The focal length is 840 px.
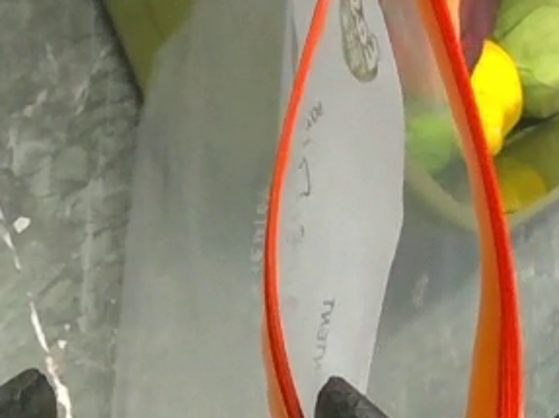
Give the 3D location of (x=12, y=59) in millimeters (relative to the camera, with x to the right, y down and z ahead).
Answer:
(-129, -72, 405)

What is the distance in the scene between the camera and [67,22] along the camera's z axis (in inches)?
16.97

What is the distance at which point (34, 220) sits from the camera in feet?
1.30

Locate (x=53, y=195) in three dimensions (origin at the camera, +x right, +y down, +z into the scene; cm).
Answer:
(-11.1, -0.6, 40.5)

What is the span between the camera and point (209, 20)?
35.9 cm

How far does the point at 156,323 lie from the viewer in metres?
0.41

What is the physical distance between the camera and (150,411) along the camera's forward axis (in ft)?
1.33

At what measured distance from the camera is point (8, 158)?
39.4cm

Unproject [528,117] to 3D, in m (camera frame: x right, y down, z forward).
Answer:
(0.162, -0.058, 0.572)

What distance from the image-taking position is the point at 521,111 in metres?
0.57

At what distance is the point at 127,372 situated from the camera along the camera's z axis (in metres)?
0.41

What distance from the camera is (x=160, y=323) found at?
0.41 metres
